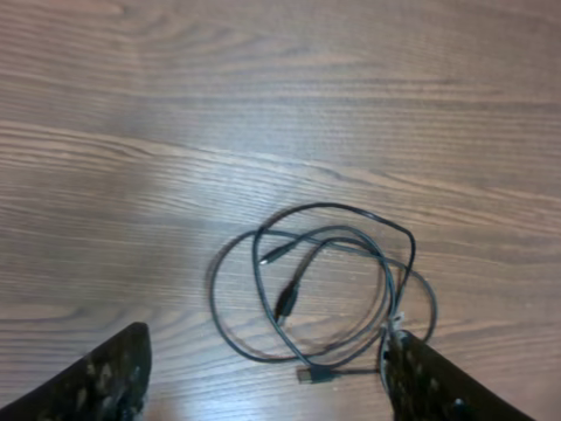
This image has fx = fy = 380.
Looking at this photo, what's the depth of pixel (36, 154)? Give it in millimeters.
Approximately 339 mm.
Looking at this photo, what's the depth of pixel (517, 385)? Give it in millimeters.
Approximately 487 mm.
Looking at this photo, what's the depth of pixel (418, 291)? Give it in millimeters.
Approximately 446 mm.
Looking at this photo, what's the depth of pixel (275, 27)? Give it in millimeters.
Approximately 393 mm.
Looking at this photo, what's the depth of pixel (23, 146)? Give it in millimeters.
Approximately 336 mm.
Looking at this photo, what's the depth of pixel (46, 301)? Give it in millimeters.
Approximately 345 mm.
